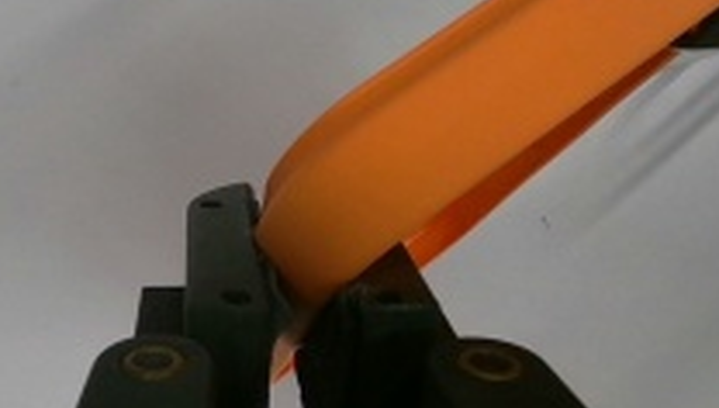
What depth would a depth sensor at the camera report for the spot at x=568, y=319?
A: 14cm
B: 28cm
B
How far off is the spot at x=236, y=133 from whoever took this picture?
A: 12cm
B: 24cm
B
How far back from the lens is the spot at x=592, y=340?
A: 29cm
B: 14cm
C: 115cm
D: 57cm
A
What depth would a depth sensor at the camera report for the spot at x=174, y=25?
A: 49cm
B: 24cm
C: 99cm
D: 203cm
B
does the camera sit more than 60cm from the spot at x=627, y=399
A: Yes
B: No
B
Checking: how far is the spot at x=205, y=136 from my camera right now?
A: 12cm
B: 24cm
B
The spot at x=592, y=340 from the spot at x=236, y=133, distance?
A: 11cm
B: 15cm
B
